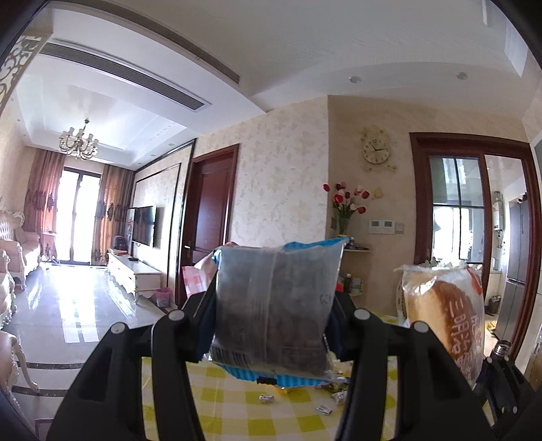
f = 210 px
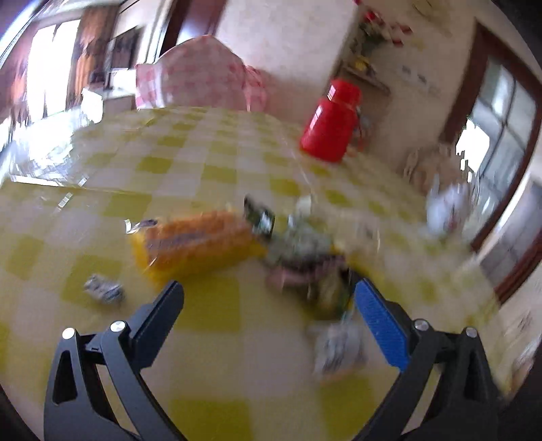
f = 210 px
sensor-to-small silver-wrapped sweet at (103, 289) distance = 0.12 metres
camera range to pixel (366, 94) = 1.03 metres
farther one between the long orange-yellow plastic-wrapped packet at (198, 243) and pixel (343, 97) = pixel (343, 97)
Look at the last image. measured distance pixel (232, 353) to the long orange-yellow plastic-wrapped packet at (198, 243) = 0.09 metres
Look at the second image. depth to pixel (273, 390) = 0.12 metres
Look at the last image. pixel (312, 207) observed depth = 0.25 metres
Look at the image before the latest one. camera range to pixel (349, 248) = 1.55 metres
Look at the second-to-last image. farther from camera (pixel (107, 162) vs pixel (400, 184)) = pixel (107, 162)
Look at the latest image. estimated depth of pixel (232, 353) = 0.13 metres
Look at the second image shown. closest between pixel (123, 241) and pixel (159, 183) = pixel (123, 241)
